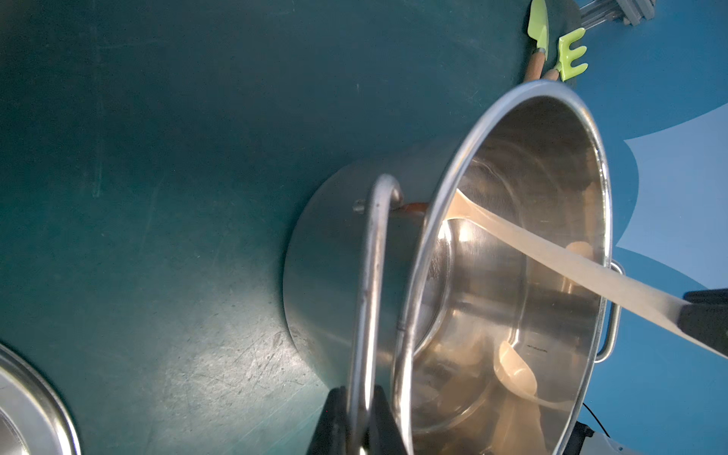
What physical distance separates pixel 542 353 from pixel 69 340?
37.4cm

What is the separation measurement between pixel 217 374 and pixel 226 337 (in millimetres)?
29

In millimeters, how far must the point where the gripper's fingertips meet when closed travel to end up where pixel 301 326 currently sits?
114

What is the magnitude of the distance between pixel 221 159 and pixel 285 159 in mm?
50

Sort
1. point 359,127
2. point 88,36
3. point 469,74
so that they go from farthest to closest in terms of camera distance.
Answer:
point 469,74, point 359,127, point 88,36

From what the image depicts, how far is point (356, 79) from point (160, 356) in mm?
280

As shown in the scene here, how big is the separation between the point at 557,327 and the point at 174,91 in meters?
0.368

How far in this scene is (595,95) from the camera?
52.6 cm

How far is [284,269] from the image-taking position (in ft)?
0.749

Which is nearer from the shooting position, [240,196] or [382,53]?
[240,196]

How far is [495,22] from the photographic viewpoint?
0.367 meters

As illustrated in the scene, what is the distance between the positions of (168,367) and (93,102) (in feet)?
0.579

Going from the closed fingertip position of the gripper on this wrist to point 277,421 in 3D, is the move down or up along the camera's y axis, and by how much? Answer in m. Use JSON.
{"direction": "down", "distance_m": 0.120}

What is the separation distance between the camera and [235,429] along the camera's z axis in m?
0.225

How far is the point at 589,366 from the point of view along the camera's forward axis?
0.722 feet

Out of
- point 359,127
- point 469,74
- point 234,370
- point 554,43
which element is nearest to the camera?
point 234,370

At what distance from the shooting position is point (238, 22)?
195 millimetres

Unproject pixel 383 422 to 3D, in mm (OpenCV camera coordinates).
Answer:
(6, 50, 72)

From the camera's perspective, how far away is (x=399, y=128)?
0.958ft

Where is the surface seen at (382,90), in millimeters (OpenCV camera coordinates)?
(23, -144, 274)

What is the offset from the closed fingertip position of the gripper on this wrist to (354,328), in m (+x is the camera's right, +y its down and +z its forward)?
(-0.002, -0.023, -0.017)

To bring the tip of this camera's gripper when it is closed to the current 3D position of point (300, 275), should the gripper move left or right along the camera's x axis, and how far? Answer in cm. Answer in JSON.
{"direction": "left", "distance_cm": 4.6}

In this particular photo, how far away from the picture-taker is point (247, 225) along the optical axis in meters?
0.212

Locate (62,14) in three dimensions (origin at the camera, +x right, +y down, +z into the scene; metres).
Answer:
(-0.173, -0.119, 0.147)

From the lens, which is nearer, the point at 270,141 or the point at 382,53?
the point at 270,141

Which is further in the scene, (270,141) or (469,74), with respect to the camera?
(469,74)

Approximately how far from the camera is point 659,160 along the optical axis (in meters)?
0.469
